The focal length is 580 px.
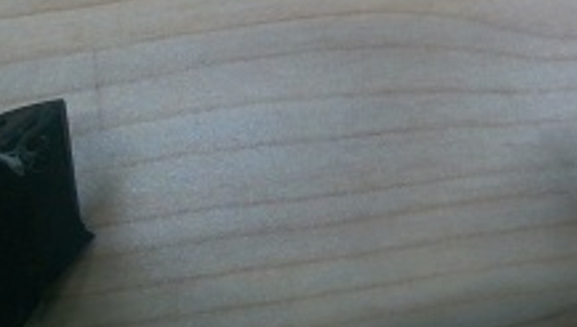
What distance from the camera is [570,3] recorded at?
0.371 feet

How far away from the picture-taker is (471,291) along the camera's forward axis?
9.5 centimetres

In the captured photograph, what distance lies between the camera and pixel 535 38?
11.1 centimetres

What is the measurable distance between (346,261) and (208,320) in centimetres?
2.4

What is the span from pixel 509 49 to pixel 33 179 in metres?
0.087

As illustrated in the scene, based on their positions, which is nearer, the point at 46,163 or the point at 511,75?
the point at 46,163

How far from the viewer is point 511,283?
0.095 metres

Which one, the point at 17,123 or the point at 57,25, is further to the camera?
the point at 57,25

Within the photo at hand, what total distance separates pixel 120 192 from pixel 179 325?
25 mm

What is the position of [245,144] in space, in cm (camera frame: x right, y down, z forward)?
(-0.8, -0.4, 10.4)

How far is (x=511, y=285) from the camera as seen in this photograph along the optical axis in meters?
0.095

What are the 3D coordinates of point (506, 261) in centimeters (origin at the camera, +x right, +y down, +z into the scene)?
(3.6, 1.6, 9.6)

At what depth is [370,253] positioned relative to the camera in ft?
0.319

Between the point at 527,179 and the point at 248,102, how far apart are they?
0.169 ft

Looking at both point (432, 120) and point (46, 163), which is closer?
point (46, 163)

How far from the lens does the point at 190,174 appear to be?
10.2 centimetres

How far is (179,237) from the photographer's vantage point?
0.324 feet

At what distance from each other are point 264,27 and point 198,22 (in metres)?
0.013

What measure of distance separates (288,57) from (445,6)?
34mm

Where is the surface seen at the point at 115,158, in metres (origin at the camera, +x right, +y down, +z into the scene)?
(-0.031, -0.001, 0.103)

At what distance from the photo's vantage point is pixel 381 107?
10.6 cm
